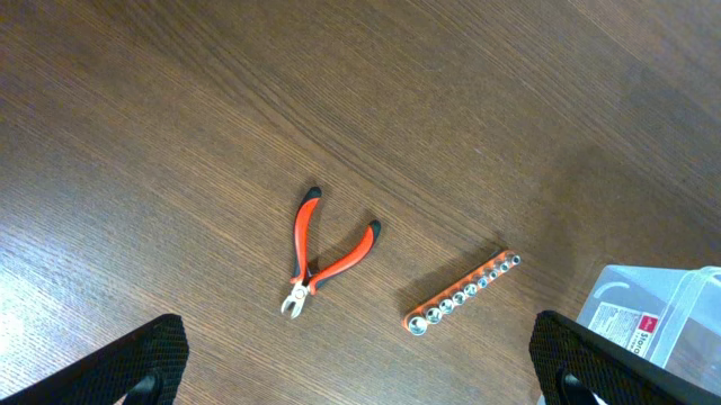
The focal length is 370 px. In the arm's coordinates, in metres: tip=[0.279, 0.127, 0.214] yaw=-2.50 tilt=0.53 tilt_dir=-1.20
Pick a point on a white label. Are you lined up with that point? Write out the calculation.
White label: at (622, 324)
Where the gripper would land: (320, 256)
Gap right in the picture ≈ 0.249 m
Gap up in the picture ≈ -0.054 m
Picture right, in the arm's axes = (cos(yaw), sin(yaw)) = (cos(-2.50), sin(-2.50)) = (-0.801, -0.598)
Picture up, in the arm's axes = (-sin(yaw), cos(yaw)) = (0.598, -0.801)
Move = gap right * picture right + gap up * picture up = 0.249 * (-0.801, -0.598) + (-0.054) * (0.598, -0.801) = (-0.232, -0.106) m
New position = tip + move = (0.279, 0.127) + (-0.232, -0.106) = (0.047, 0.021) m
Distance to move = sqrt((-0.232)^2 + (-0.106)^2) = 0.255 m
Lined up (within 0.02 m)? 0.255 >= 0.02, so no
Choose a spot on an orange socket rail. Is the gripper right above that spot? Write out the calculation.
Orange socket rail: at (424, 315)
Where the gripper would land: (320, 256)
Gap right in the picture ≈ 0.090 m
Gap up in the picture ≈ -0.051 m
Picture right, in the arm's axes = (cos(yaw), sin(yaw)) = (cos(-2.50), sin(-2.50)) = (-0.801, -0.598)
Picture up, in the arm's axes = (-sin(yaw), cos(yaw)) = (0.598, -0.801)
Move = gap right * picture right + gap up * picture up = 0.090 * (-0.801, -0.598) + (-0.051) * (0.598, -0.801) = (-0.103, -0.013) m
New position = tip + move = (0.279, 0.127) + (-0.103, -0.013) = (0.176, 0.114) m
Distance to move = sqrt((-0.103)^2 + (-0.013)^2) = 0.104 m
Lined up (within 0.02 m)? 0.104 >= 0.02, so no
